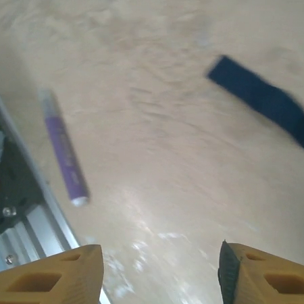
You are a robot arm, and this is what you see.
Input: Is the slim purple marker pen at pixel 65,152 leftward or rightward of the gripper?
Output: Left
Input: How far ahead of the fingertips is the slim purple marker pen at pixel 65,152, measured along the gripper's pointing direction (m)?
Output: 0.173m
